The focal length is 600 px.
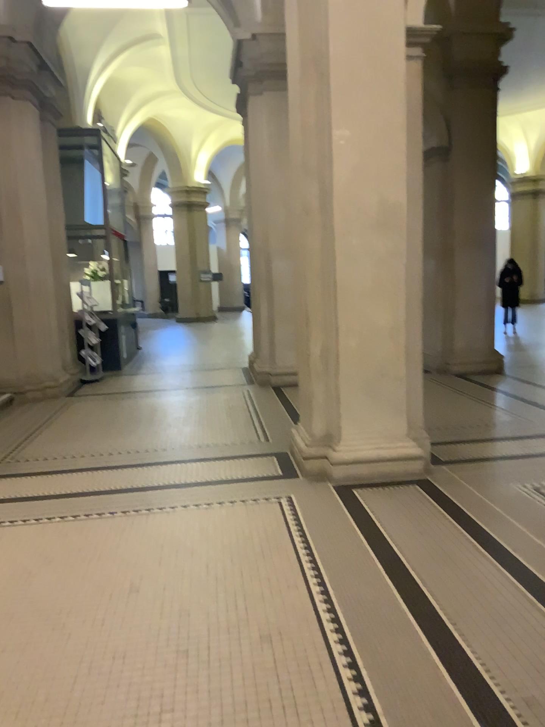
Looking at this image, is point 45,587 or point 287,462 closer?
point 45,587

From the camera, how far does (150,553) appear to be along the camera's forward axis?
11.1ft

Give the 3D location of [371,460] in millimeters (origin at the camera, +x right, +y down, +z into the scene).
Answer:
(741, 770, 4434)

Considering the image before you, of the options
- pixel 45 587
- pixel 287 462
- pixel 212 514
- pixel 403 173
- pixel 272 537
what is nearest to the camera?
pixel 45 587

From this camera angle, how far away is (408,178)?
4336mm

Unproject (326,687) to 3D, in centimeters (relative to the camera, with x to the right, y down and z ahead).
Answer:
(20, 123, 223)

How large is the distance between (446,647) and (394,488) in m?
1.85

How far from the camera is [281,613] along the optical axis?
2.72 metres

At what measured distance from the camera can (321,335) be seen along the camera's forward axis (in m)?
4.55

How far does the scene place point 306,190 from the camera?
4500 mm

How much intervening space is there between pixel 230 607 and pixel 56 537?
146 cm

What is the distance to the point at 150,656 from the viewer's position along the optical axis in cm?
245

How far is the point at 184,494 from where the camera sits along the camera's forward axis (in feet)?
14.2

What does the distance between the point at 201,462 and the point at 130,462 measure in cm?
59

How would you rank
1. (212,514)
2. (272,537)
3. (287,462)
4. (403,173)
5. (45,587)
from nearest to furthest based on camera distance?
(45,587)
(272,537)
(212,514)
(403,173)
(287,462)

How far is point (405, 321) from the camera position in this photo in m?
4.44

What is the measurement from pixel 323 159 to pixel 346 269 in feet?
2.63

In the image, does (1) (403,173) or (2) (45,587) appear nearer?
(2) (45,587)

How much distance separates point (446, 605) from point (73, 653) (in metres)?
1.64

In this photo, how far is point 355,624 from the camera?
2607 millimetres

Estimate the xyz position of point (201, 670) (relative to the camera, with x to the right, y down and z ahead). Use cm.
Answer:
(-27, 123, 235)

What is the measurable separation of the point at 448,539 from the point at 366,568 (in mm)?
591
